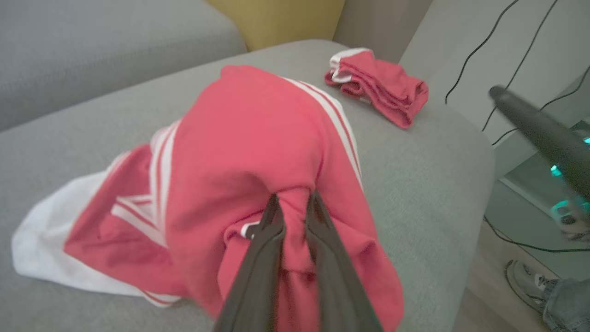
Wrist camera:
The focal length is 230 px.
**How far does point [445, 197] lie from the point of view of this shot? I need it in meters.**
0.32 meters

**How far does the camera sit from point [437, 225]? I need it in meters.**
0.29 meters

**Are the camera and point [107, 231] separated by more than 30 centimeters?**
nope

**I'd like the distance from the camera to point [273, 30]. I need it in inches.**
23 inches

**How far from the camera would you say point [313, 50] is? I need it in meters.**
0.53 meters

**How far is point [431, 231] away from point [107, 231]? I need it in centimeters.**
33 centimeters

